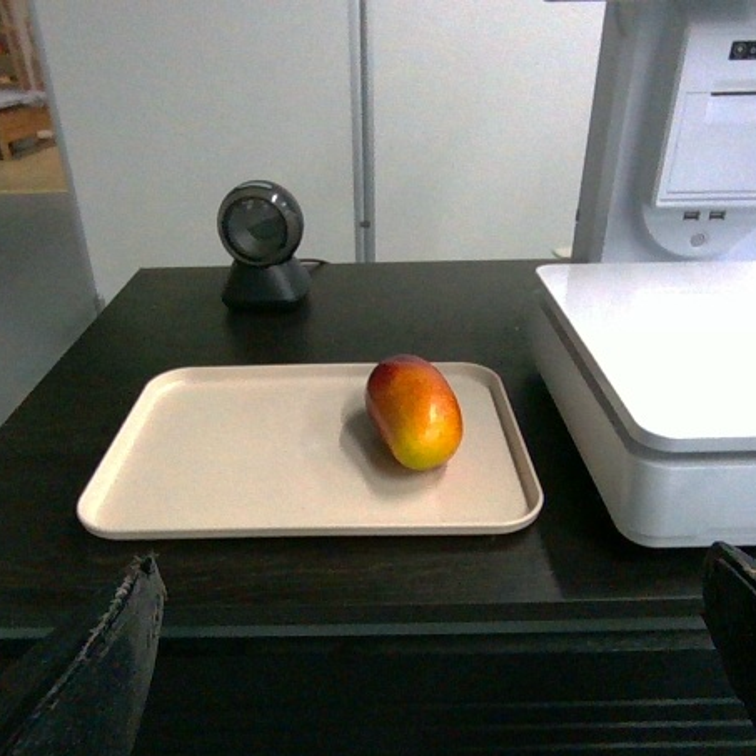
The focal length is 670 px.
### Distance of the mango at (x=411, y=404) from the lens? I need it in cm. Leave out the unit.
45.3

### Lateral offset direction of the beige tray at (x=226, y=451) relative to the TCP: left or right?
left

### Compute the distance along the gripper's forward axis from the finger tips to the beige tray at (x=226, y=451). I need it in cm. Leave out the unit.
34.3

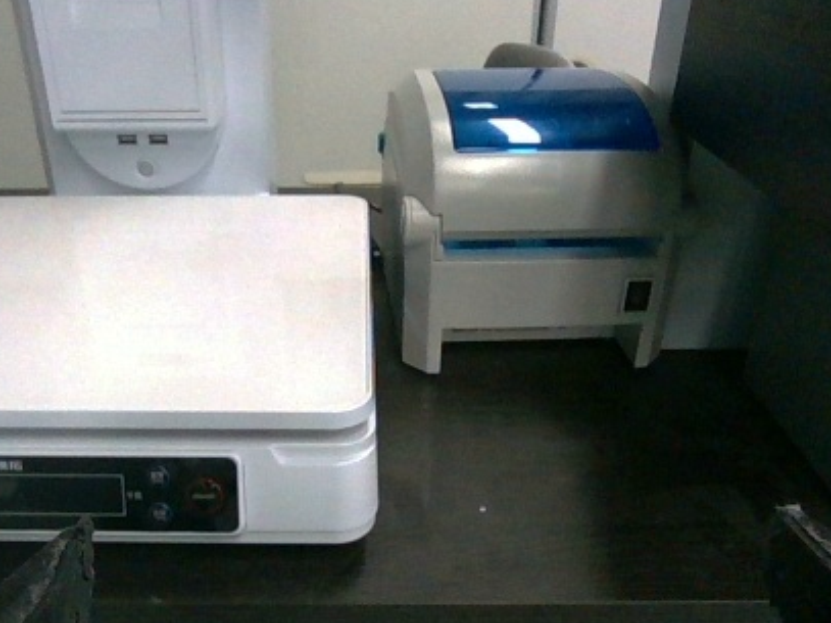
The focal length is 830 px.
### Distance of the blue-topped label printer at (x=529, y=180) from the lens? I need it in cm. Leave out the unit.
50.1

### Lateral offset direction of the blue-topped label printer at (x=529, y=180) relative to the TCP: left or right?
right

